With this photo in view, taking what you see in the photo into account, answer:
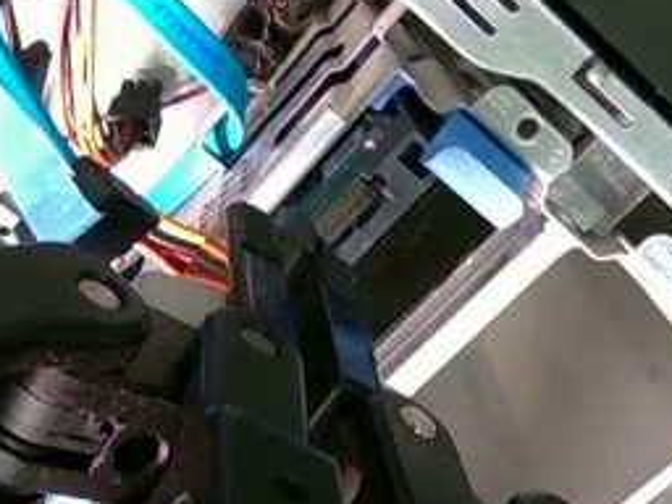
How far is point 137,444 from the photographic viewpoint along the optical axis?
0.112 metres

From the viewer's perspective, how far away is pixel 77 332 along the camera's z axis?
4.16 inches

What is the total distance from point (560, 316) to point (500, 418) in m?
0.032

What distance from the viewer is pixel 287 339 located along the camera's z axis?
12.9 cm

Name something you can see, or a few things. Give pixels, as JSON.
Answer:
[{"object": "disk", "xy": [342, 255]}]

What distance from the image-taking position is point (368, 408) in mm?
128

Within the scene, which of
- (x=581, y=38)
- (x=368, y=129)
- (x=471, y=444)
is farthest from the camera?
(x=471, y=444)

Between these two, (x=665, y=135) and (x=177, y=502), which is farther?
(x=665, y=135)

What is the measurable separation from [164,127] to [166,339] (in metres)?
0.190

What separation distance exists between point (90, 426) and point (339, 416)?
0.036m

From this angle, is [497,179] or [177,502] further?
[497,179]

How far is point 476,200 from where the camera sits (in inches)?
6.38

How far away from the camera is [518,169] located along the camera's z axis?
0.166 m

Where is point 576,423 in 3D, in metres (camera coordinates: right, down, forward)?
(0.053, 0.039, 0.239)

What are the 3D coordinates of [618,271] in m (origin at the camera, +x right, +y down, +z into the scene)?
(0.070, 0.006, 0.272)

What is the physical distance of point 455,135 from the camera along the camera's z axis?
161 mm

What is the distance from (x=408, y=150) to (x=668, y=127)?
3.8cm

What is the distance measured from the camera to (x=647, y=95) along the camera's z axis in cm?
15.1
